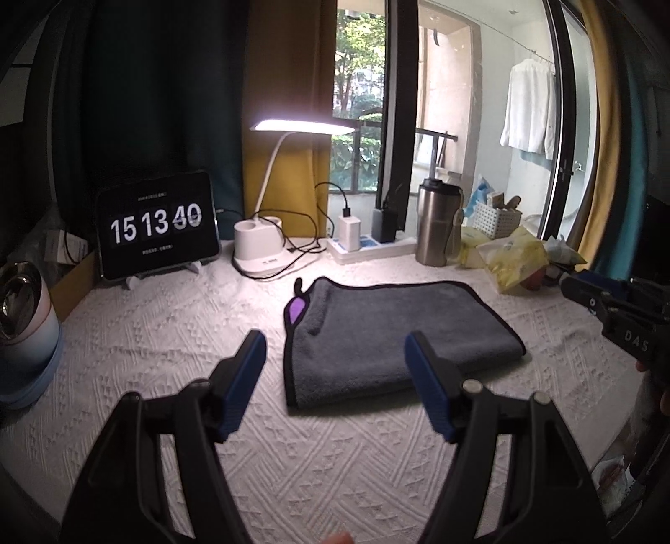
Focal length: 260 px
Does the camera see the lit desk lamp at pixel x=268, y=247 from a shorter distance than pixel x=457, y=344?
No
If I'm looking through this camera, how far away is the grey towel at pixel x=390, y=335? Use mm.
303 millimeters
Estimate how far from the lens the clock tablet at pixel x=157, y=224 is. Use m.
0.395 meters
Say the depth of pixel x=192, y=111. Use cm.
36.3 centimeters
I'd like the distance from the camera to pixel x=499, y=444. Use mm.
164 millimeters
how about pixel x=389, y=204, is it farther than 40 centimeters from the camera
Yes
